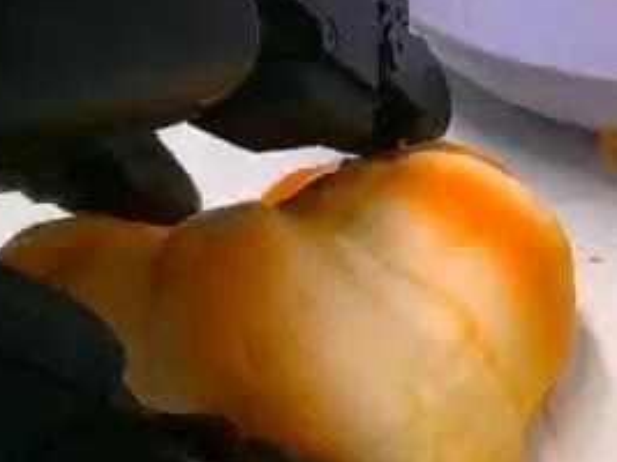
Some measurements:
From the viewpoint of this photo, the bread near [377, 324] is 120 mm away.
When pixel [451, 236] and pixel [525, 144] are compared by distance to the camera, the closer is pixel [451, 236].
The vector from pixel [433, 285] to the bread near [377, 324] has a length of 12 mm.
The distance from the camera to pixel [433, 285] comes out to 127 mm.
Relative to the camera, pixel [426, 317] sits at a depth of 123 mm.
As far as I can tell, pixel [359, 197] is 131 mm from the camera.
As far as I can tell, pixel [578, 132] is 213 mm from the camera.
